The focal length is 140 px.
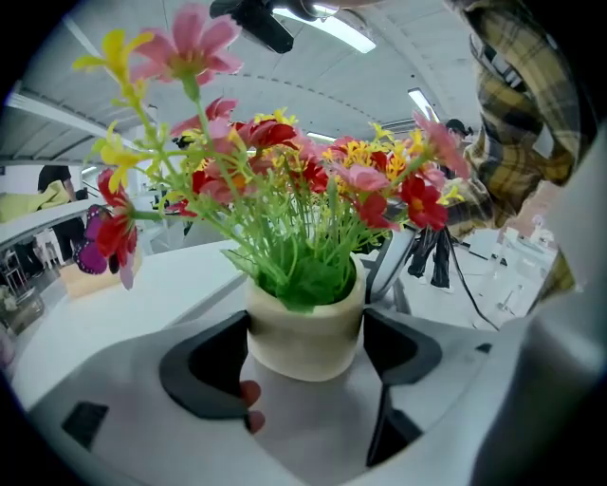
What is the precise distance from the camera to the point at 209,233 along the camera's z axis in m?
0.79

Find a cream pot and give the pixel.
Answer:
(306, 332)

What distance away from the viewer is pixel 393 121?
107.06 inches
